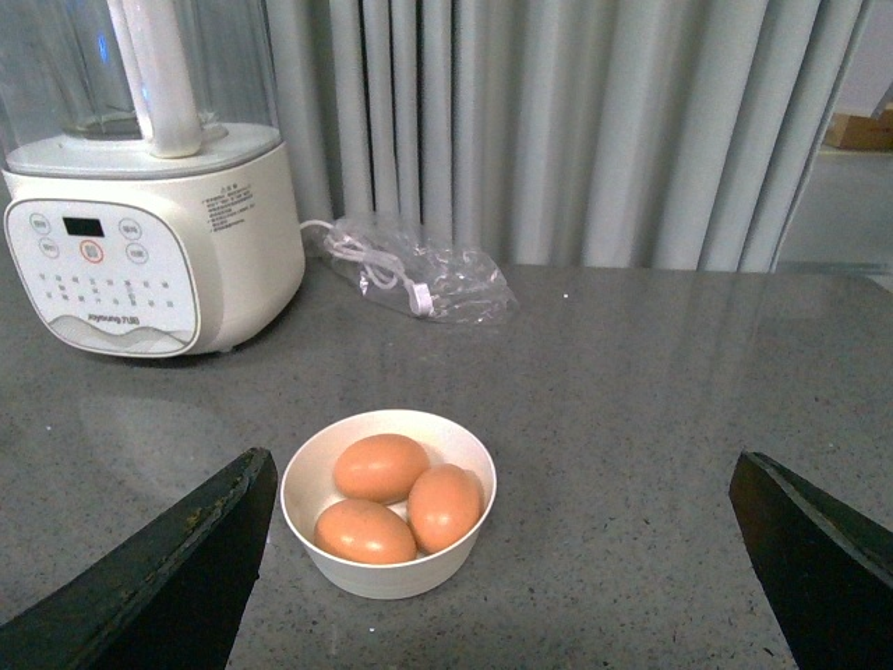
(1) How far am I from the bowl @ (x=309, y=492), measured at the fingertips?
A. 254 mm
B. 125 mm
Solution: A
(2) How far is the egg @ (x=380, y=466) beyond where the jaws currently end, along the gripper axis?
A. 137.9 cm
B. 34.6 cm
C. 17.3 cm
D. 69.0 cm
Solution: C
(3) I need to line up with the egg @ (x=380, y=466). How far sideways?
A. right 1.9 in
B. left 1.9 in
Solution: B
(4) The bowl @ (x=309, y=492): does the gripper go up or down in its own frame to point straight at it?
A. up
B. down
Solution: B
